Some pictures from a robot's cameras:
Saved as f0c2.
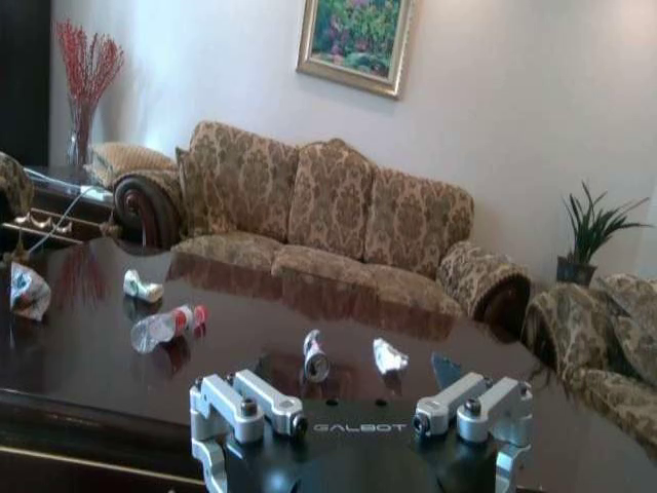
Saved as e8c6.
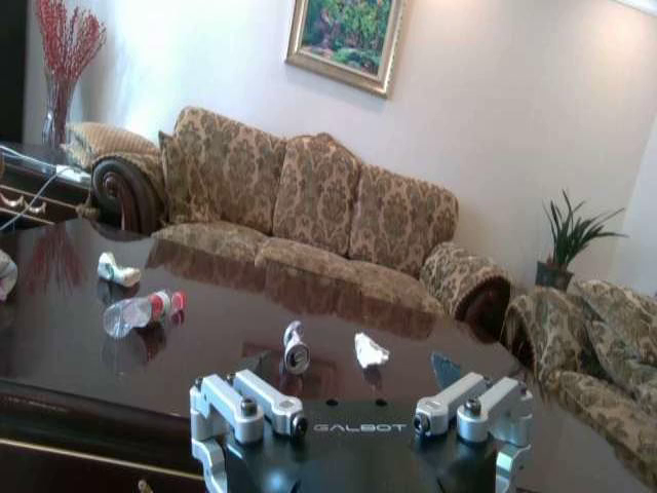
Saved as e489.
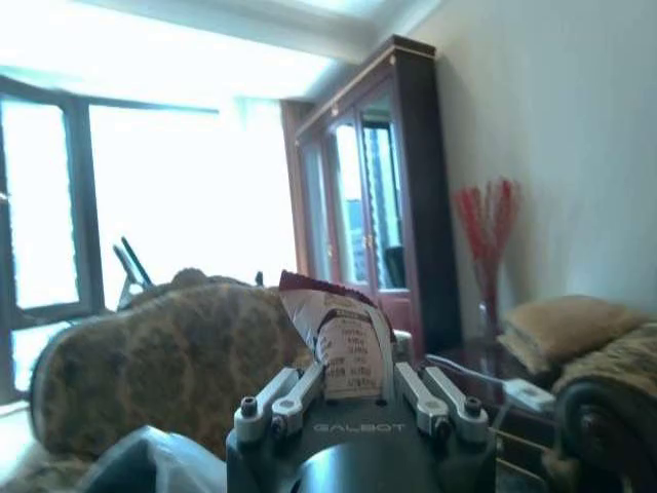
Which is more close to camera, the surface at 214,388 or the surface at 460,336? the surface at 214,388
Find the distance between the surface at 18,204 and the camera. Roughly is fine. about 257 cm
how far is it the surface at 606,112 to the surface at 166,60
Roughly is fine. about 292 cm
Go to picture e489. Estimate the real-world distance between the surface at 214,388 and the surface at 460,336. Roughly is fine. about 178 cm
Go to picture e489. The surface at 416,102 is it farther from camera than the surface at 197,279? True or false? true
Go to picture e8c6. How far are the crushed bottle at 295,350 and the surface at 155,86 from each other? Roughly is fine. about 239 cm
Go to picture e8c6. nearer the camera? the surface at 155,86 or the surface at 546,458 the surface at 546,458
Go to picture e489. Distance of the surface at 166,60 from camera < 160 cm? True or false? false
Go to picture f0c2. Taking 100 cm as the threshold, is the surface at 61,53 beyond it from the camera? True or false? true
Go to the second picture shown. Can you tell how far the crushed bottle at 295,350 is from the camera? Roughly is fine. about 73 cm
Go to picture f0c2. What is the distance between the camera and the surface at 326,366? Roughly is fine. about 76 cm
